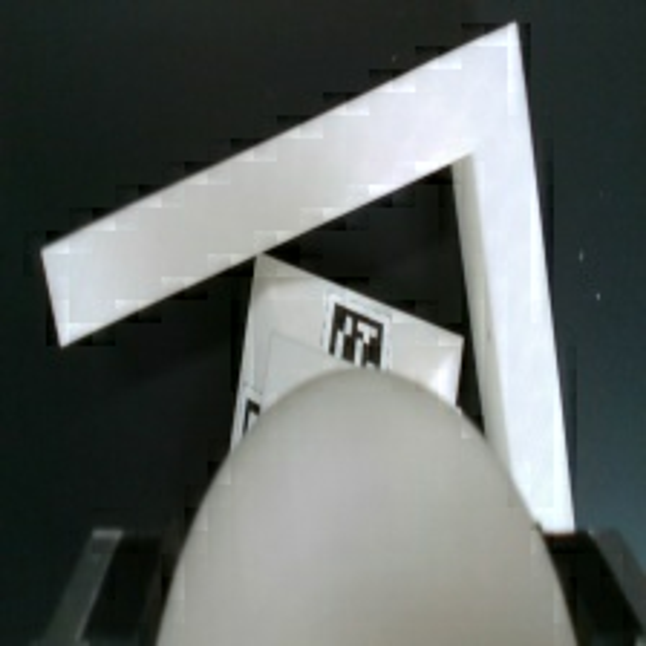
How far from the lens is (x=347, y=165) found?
0.512 ft

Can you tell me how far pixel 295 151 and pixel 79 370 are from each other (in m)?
0.11

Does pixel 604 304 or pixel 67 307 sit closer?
pixel 67 307

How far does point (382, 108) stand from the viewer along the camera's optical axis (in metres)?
0.15

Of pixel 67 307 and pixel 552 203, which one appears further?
pixel 552 203

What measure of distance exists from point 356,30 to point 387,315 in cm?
6.5

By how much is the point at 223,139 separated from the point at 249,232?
4.0cm

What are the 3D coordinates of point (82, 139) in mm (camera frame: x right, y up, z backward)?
(-100, 41, -187)

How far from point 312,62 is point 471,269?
0.08 meters

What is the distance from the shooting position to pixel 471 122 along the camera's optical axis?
0.15 m

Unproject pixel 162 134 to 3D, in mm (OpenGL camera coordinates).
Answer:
(-67, 42, -186)

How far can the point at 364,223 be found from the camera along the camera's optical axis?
0.615 feet

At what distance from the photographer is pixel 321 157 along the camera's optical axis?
156 millimetres

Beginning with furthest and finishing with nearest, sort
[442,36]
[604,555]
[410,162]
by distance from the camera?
[442,36], [410,162], [604,555]

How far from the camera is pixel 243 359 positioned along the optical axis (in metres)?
0.18

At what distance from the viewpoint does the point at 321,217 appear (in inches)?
6.20

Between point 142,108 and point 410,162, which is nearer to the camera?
point 410,162

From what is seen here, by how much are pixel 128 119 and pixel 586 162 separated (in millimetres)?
186

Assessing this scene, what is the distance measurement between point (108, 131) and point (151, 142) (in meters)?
0.02

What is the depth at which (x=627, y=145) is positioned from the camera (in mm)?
183

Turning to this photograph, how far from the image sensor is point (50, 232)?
191 mm

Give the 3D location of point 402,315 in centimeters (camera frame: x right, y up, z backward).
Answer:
(3.0, 0.0, -18.2)

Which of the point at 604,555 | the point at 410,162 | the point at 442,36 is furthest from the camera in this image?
the point at 442,36
